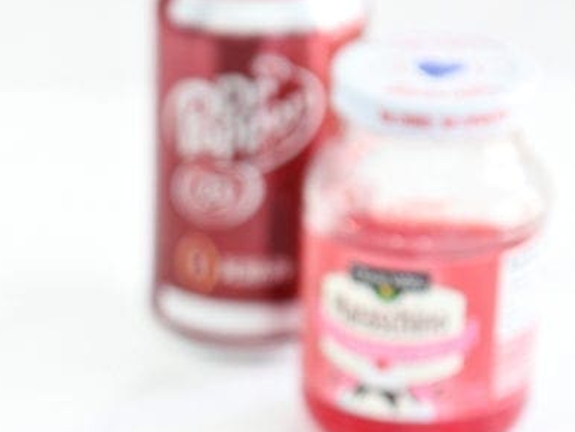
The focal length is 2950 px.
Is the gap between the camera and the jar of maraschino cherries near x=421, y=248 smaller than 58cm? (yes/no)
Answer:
No.
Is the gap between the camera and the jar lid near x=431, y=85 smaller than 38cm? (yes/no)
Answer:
No.
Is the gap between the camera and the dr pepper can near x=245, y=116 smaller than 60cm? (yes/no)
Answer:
No.
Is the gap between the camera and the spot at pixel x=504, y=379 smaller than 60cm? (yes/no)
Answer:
No.
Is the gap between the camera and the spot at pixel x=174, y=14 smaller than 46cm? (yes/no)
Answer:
No.
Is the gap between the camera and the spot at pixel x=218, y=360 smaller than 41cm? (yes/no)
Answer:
No.
